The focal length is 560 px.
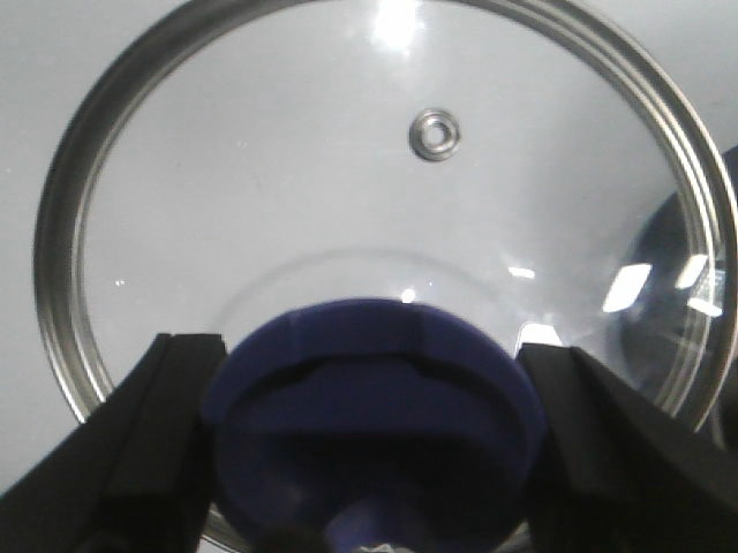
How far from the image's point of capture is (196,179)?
0.26 metres

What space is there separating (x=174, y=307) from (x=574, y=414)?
0.21m

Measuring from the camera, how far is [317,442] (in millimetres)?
86

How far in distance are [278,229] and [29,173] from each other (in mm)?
115

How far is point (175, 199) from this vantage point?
25.9cm

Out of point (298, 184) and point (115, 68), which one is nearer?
point (115, 68)

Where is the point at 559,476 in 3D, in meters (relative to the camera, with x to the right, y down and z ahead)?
(0.027, 0.032, 0.081)

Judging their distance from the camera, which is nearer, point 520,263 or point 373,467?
point 373,467

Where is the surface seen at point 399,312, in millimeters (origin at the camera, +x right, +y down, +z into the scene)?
(4, 9, 82)

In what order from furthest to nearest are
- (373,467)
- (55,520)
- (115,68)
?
1. (115,68)
2. (373,467)
3. (55,520)

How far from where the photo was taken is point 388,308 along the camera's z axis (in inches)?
3.25

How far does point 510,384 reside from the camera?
8.5 cm

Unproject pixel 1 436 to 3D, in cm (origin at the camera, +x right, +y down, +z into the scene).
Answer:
(-17.9, 9.0, 27.6)

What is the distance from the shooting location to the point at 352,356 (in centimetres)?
8.4

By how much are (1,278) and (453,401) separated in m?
0.26

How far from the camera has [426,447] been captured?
8.6 cm

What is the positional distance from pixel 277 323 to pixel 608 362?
0.23m

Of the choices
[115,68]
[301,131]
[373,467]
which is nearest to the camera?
[373,467]

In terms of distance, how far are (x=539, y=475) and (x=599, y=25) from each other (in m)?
0.12

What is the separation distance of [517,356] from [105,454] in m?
0.07

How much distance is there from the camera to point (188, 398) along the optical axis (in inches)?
3.43

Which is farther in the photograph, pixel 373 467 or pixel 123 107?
pixel 123 107

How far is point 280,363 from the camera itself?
0.08 meters
